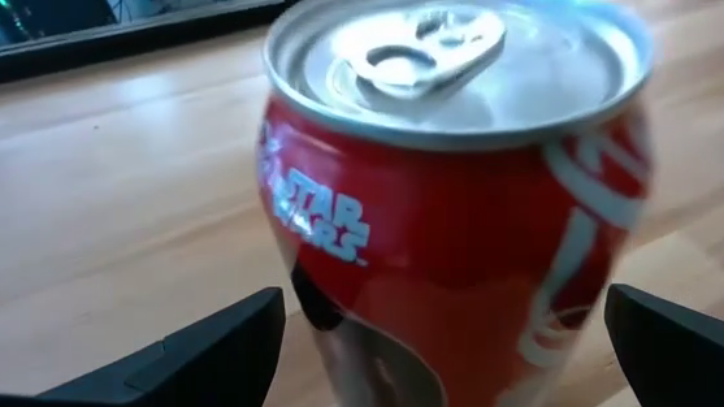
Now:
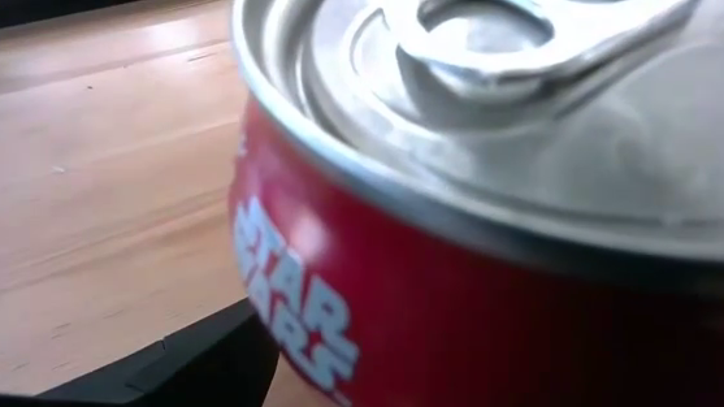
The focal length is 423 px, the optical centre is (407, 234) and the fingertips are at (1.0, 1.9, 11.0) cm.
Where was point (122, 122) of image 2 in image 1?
[129, 153]
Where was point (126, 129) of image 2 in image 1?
[133, 158]
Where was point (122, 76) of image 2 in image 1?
[125, 116]
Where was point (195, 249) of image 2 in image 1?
[199, 247]
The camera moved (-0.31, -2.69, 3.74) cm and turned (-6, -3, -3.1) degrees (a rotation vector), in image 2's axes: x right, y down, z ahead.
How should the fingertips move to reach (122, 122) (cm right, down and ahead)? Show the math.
Same point in image 1: (129, 153)
Lens distortion: small
With the camera's turn undone = (129, 153) rotated by (6, 3, 3.1) degrees = (159, 95)
Disparity in x = 159 - 122 = 37 px
Pixels from centre = 159 - 407 = -248 px
Depth = (focal length * move right - pixels from centre * move ahead) / disparity = (423 * (-0.31) - (-248) * 3.74) / 37 = (-131.13 - (-927.52)) / 37 = 796.39 / 37 = 21.5 cm
Right of the camera ≈ -14.7 cm
Down from the camera ≈ -5.8 cm
From the fingertips = (right, down, depth) - fingertips = (-14.7, -5.8, 21.5) - (1.0, 1.9, 11.0) = (-15.7, -7.7, 10.5) cm
If I closed now, would that point be between the fingertips? no
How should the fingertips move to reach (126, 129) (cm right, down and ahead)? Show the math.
Same point in image 1: (133, 158)
Lens distortion: small
With the camera's turn undone = (133, 158) rotated by (6, 3, 3.1) degrees = (162, 100)
Disparity in x = 162 - 126 = 36 px
Pixels from centre = 162 - 407 = -245 px
Depth = (focal length * move right - pixels from centre * move ahead) / disparity = (423 * (-0.31) - (-245) * 3.74) / 36 = (-131.13 - (-916.3)) / 36 = 785.17 / 36 = 21.8 cm
Right of the camera ≈ -14.7 cm
Down from the camera ≈ -5.5 cm
From the fingertips = (right, down, depth) - fingertips = (-14.7, -5.5, 21.8) - (1.0, 1.9, 11.0) = (-15.7, -7.4, 10.8) cm
If I closed now, would that point be between the fingertips? no
